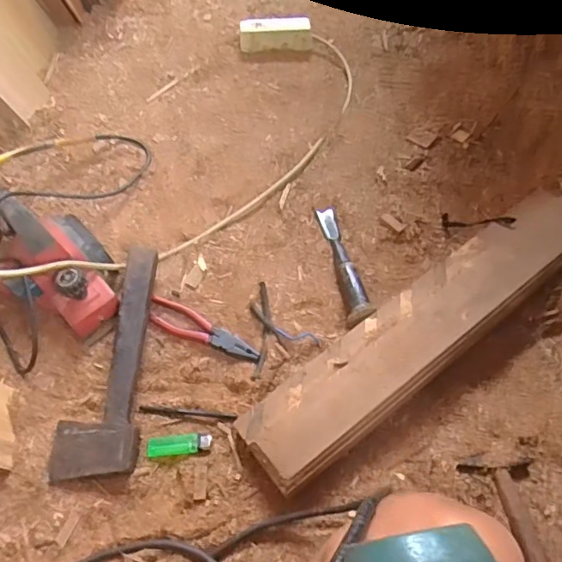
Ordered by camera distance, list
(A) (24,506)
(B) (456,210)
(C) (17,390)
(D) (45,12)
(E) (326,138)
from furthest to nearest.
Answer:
(D) (45,12) → (E) (326,138) → (B) (456,210) → (C) (17,390) → (A) (24,506)

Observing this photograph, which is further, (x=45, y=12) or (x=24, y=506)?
(x=45, y=12)

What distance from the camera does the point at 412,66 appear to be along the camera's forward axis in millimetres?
1161

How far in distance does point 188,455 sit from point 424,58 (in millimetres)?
971

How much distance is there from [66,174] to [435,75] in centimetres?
78.6

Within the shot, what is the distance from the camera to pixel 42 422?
723 millimetres

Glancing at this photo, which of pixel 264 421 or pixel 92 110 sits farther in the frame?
pixel 92 110

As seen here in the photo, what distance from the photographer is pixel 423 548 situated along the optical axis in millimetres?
261

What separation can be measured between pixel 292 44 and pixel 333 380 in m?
0.822

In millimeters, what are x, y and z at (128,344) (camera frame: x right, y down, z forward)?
(-213, 88, 735)

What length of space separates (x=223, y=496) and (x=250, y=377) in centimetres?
15.6

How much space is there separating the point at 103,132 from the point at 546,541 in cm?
98.3

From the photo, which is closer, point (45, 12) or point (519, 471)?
point (519, 471)

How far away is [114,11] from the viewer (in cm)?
128.4

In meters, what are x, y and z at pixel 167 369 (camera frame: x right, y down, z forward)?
(-0.163, 0.127, 0.762)

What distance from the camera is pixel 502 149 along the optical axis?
99.4cm

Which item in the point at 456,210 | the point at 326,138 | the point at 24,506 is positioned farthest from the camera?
the point at 326,138

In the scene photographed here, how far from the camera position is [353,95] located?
43.18 inches

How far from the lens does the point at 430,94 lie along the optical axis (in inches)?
42.74

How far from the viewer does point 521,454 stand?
671mm

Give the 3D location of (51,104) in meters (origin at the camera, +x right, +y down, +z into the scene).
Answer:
(-0.465, -0.357, 1.066)

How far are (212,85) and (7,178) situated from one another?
449 mm

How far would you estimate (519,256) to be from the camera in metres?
0.772
